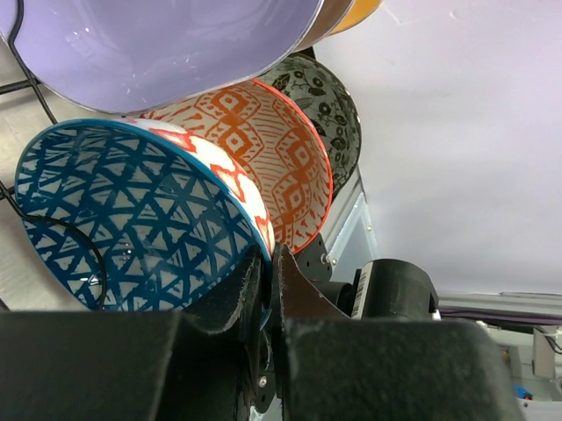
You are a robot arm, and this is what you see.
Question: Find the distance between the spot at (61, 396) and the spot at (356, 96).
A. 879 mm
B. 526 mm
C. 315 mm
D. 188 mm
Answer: B. 526 mm

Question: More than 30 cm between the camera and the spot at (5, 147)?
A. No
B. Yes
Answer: A. No

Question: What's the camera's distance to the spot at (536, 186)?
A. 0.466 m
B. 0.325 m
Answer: A. 0.466 m

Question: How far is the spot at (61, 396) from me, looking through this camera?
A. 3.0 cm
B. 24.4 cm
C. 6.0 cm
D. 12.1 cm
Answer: A. 3.0 cm

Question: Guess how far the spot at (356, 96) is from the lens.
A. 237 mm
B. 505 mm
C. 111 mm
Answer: B. 505 mm

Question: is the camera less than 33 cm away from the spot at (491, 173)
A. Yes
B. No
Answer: B. No

